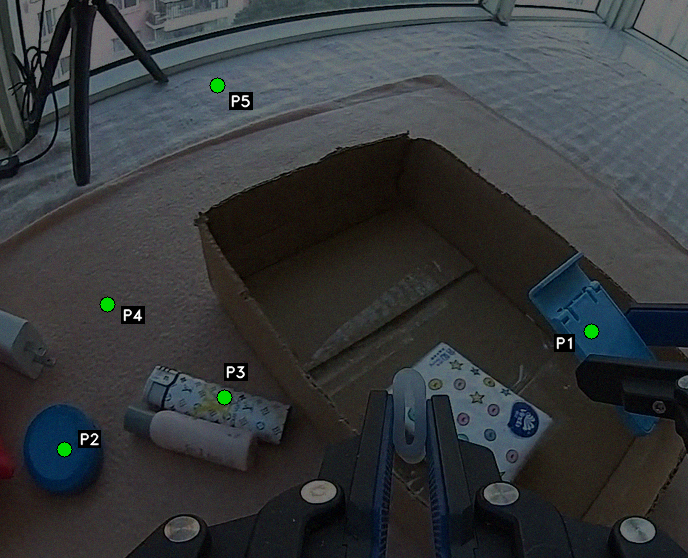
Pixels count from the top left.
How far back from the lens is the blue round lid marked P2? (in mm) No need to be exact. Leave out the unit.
189
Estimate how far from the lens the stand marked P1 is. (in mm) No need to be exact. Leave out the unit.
145
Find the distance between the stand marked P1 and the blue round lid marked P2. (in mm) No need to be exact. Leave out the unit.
254
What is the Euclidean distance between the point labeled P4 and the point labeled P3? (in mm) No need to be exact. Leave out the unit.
112
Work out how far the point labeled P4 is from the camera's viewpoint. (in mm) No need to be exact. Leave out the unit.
264
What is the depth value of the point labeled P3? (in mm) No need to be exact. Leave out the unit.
223
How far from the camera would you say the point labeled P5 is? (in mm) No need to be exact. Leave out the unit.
466
